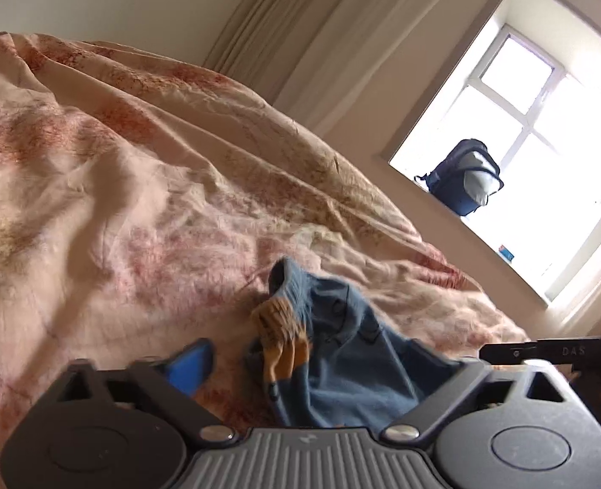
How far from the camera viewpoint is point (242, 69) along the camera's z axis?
1.742 meters

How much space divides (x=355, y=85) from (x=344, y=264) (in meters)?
1.476

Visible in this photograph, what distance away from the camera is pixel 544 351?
0.577 feet

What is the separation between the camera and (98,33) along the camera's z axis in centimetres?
111.7

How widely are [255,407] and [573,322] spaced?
1.802 metres

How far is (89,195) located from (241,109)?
0.973 feet

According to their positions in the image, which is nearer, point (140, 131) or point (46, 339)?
point (46, 339)

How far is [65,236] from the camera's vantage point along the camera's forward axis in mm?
158

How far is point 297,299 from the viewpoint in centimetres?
17.8

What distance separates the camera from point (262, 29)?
1.629 meters

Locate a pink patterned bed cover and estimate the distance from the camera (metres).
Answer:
(114,191), 0.208 metres

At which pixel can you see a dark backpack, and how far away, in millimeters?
(466, 178), 1512 millimeters

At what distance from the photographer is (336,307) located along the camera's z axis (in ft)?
0.647

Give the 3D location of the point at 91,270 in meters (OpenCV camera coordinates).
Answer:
(-0.122, 0.013, 0.154)

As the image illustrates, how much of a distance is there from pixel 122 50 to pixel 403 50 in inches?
58.59

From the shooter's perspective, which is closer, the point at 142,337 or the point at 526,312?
the point at 142,337

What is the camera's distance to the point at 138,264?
0.181 m

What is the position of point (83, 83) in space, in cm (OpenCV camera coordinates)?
(-30.7, -23.3, 32.4)

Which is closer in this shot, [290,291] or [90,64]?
[290,291]
